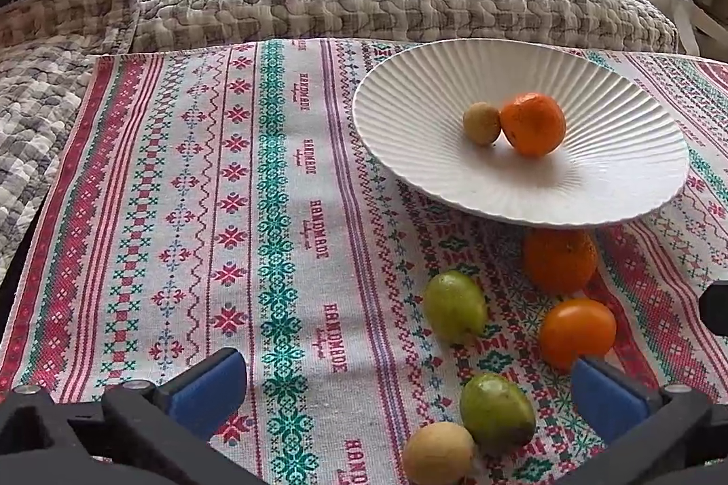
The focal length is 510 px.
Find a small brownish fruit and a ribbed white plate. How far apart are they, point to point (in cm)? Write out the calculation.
Small brownish fruit: at (483, 124), depth ≈ 31.9 cm
Ribbed white plate: at (629, 155), depth ≈ 30.2 cm
Difference across the image ≈ 9.6 cm
Depth difference = 31.9 - 30.2 = 1.7 cm
Straight-line distance = √(difference across the image² + depth difference²) = √(9.6² + 1.7²) = 9.7 cm
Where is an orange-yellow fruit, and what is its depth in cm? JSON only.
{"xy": [578, 331], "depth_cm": 20.7}
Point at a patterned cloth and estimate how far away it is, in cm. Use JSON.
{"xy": [208, 209], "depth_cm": 27.9}
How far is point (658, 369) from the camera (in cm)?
21.8
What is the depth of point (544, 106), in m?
0.300
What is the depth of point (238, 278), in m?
0.243
